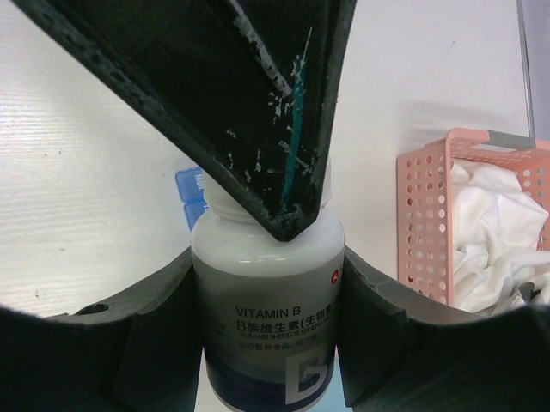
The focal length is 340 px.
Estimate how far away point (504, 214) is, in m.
0.386
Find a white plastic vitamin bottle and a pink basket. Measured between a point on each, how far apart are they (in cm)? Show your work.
White plastic vitamin bottle: pixel (268, 344), depth ≈ 9.9 cm
Pink basket: pixel (421, 223), depth ≈ 36.9 cm
Gap in the image plane ≈ 16.5 cm
Depth gap = 36.9 - 9.9 = 27.0 cm
Distance = √(gap in the image plane² + depth gap²) = √(16.5² + 27.0²) = 31.6 cm
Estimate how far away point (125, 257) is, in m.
0.293
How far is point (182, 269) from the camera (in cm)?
10.6
